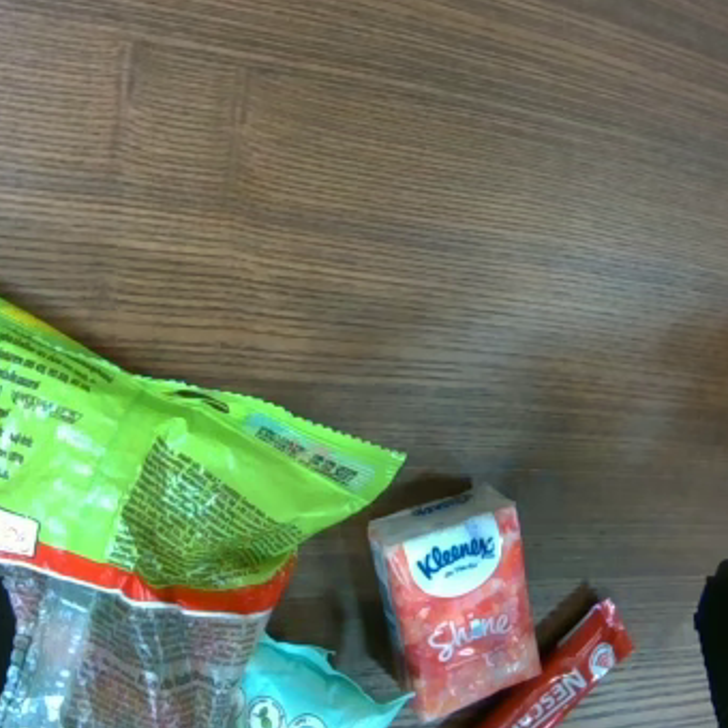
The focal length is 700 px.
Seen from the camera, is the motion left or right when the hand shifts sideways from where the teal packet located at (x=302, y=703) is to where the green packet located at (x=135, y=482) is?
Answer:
left
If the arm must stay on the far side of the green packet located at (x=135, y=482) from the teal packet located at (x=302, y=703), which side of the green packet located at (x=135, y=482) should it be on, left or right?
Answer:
left
